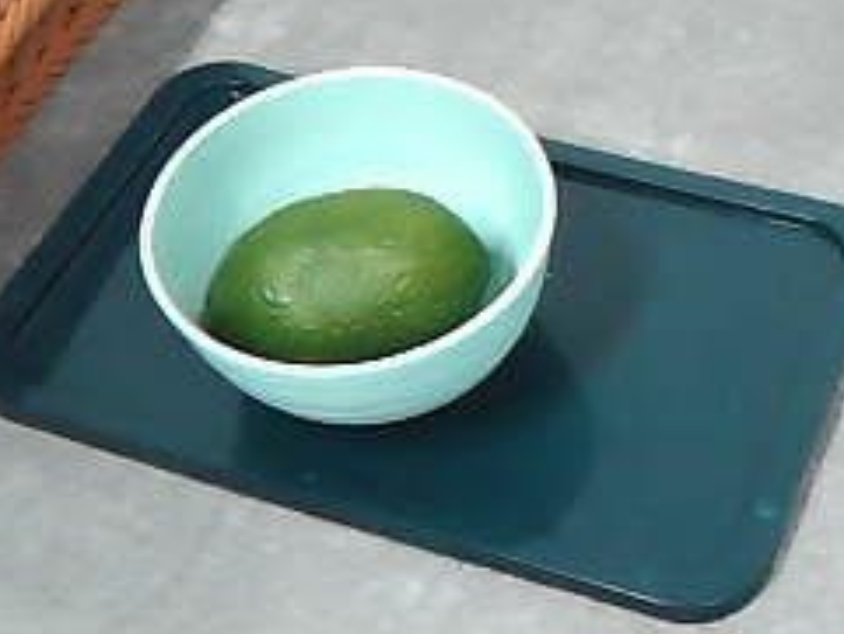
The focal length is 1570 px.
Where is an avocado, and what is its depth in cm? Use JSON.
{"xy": [341, 278], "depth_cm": 44.6}
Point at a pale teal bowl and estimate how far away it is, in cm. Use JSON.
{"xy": [372, 124], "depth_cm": 48.3}
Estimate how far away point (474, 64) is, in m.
0.579
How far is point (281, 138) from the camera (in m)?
0.477
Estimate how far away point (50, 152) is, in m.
0.563
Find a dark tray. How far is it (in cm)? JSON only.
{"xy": [628, 457], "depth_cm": 47.4}
